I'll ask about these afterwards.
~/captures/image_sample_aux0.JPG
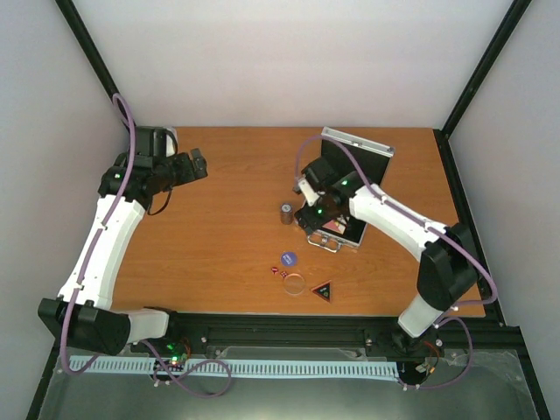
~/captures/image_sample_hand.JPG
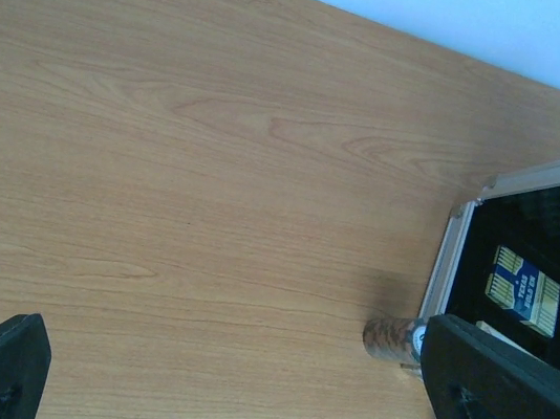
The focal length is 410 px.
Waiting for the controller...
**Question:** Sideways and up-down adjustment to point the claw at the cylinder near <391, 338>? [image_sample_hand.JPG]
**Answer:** right: 14.3cm and down: 20.4cm

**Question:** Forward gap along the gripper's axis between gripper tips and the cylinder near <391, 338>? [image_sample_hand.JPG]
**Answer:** approximately 20.8cm

